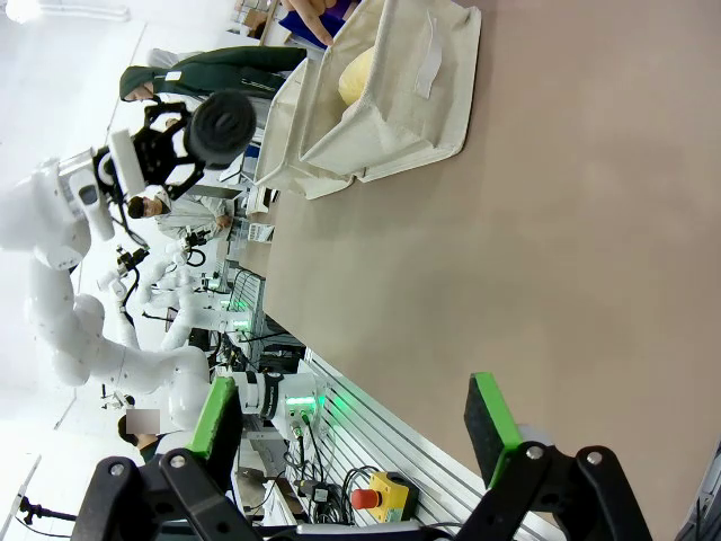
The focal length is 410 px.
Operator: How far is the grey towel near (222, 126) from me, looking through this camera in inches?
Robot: 16.4
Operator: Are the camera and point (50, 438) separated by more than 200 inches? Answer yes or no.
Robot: no
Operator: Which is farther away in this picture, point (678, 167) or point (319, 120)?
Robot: point (319, 120)
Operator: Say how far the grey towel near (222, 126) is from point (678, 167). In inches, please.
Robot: 17.3
